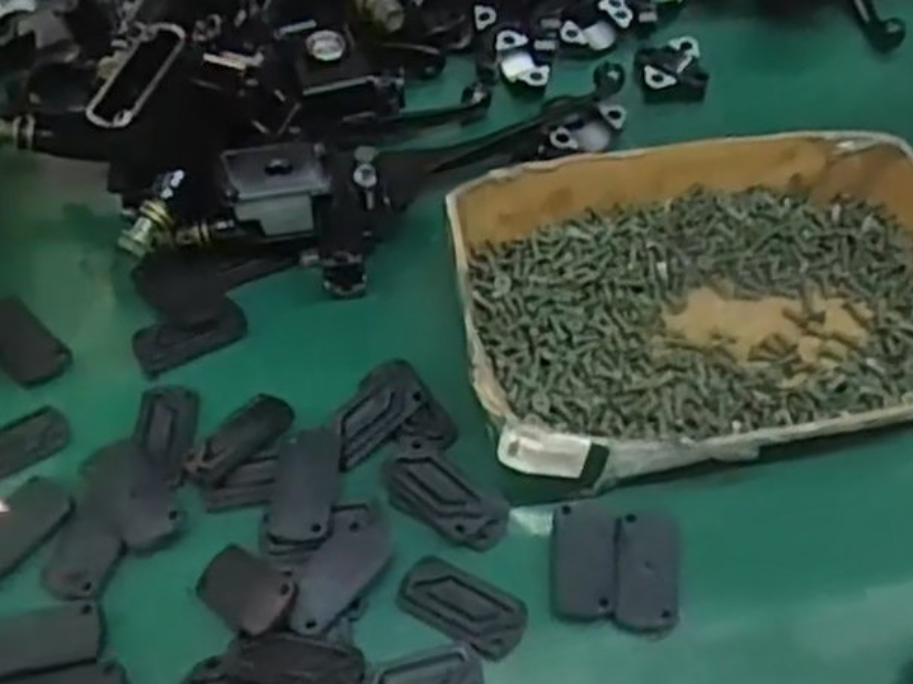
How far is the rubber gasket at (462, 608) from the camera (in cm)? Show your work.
Edge pixels: (407, 572), (520, 639)
Physical size ≈ 5.0 cm
Size in pixels = sqrt((520 - 407)^2 + (639 - 572)^2) = 131 px
Focal length ≈ 1060 px
Distance from the camera = focal length * physical size / size in pixels = 1060 * 5.0 / 131 = 40.5 cm
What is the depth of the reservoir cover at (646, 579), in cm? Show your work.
Edge pixels: (648, 511), (646, 632)
Physical size ≈ 4.7 cm
Size in pixels = sqrt((648 - 646)^2 + (632 - 511)^2) = 121 px
Distance from the camera = focal length * physical size / size in pixels = 1060 * 4.7 / 121 = 41.2 cm
